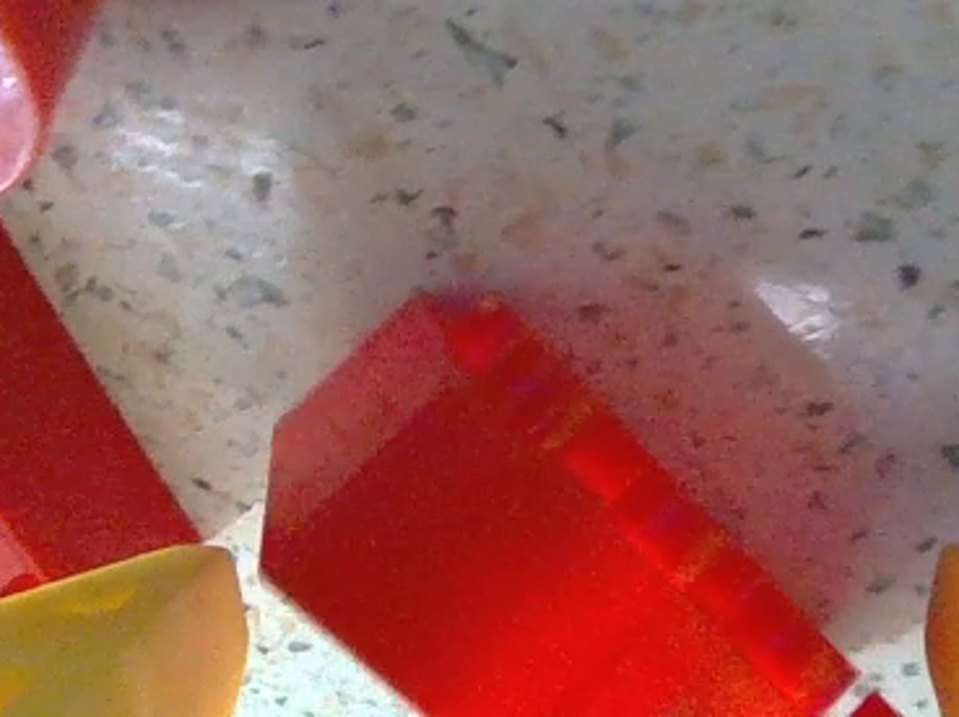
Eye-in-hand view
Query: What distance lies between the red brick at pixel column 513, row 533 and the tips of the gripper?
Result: 2.0 cm.
